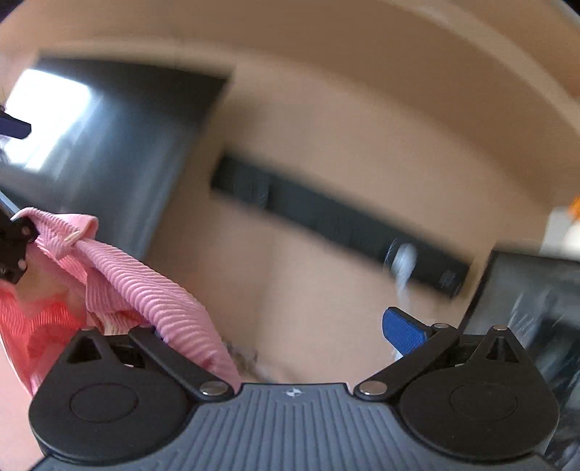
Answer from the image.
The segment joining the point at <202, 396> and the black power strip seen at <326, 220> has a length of 41.1 cm.
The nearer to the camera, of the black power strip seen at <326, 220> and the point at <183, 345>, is the point at <183, 345>.
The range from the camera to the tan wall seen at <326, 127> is 45.7 cm.
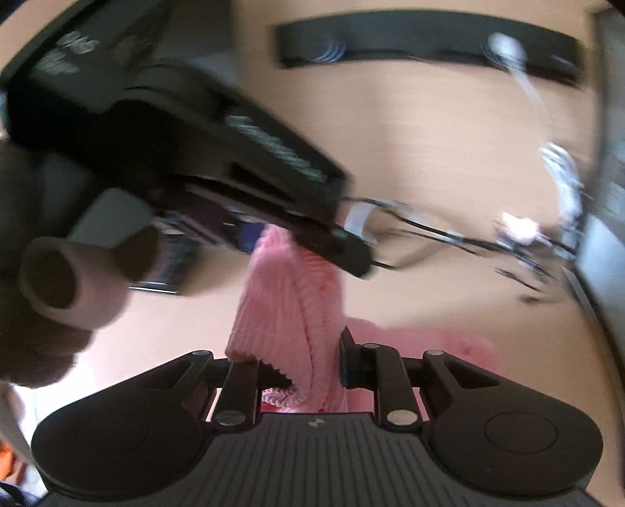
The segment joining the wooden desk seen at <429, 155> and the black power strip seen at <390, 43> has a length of 18.3 cm.
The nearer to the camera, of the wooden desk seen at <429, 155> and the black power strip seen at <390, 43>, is the black power strip.
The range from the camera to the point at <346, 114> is 41.5 cm.
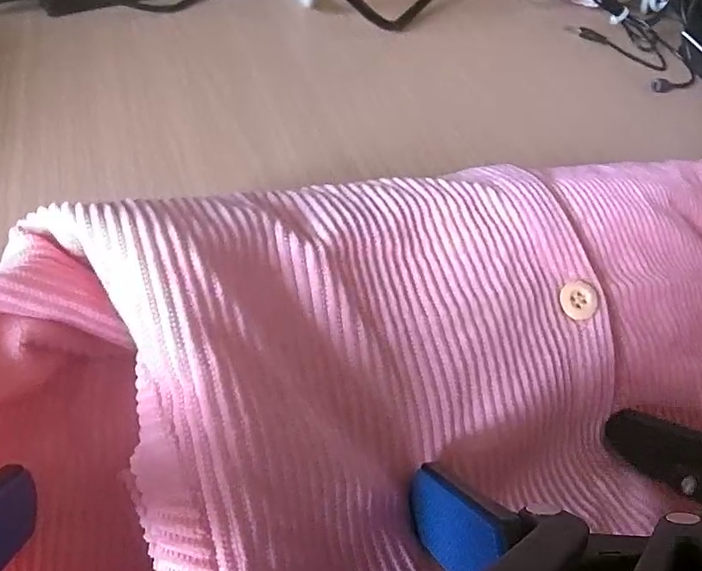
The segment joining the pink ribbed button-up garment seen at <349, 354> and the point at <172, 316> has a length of 4.4 cm.
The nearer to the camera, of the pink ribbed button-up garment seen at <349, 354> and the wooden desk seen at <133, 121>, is the pink ribbed button-up garment.
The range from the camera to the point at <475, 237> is 18.6 cm.
